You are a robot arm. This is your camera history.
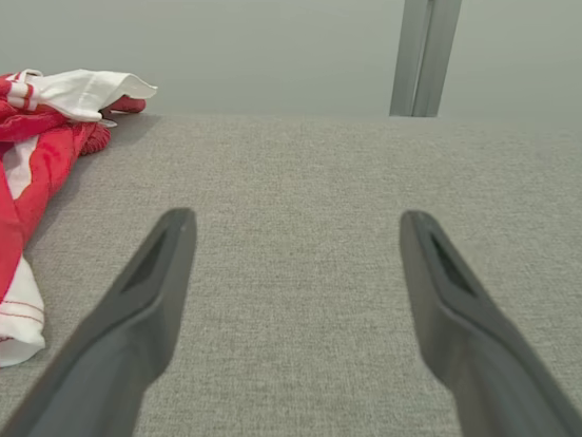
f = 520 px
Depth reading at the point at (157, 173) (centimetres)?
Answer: 35.2 cm
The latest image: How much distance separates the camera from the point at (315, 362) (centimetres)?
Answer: 22.9 cm
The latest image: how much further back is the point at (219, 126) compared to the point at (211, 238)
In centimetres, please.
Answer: 13.9 cm
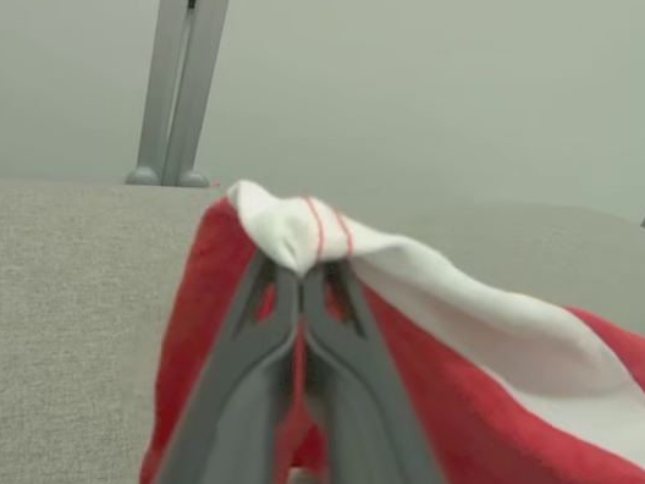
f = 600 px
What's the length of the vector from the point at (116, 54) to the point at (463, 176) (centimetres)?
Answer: 57.4 cm
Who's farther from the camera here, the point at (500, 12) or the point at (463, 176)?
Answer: the point at (463, 176)
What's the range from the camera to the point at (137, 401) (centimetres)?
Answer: 26.6 cm
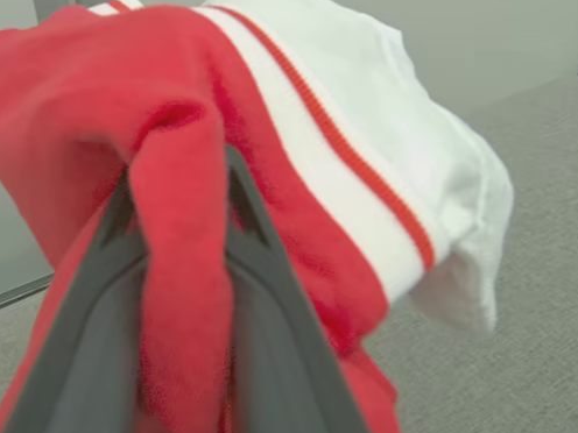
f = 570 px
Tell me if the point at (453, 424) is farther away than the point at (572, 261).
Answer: no
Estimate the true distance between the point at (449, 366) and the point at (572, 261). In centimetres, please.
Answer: 14.0 cm
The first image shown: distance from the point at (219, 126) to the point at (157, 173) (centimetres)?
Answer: 9.9 cm
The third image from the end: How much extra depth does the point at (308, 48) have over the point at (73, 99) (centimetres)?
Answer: 36.6 cm
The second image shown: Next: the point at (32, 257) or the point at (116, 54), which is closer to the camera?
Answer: the point at (32, 257)
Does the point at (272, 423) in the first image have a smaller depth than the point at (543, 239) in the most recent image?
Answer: yes
